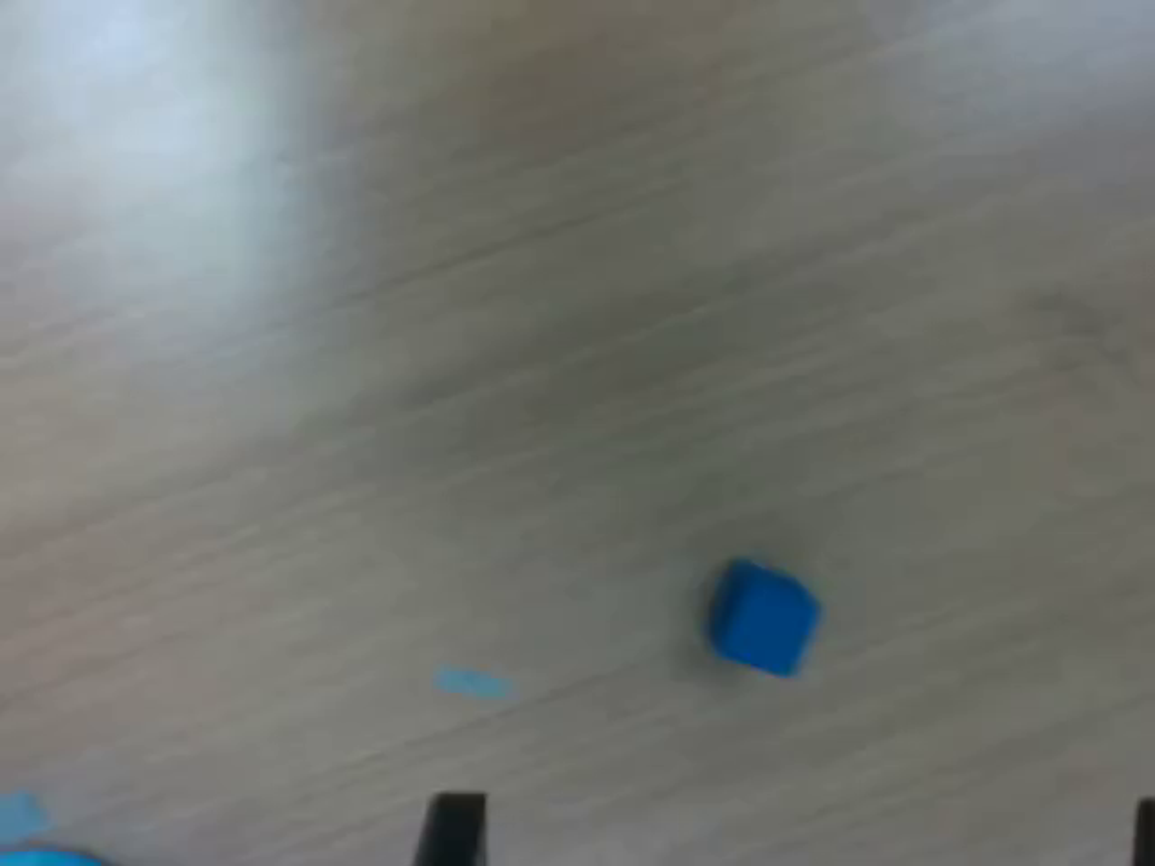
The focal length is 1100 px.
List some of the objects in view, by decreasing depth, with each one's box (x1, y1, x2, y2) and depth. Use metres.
blue tape piece: [437, 668, 514, 700], 0.362 m
blue cube: [709, 559, 821, 677], 0.336 m

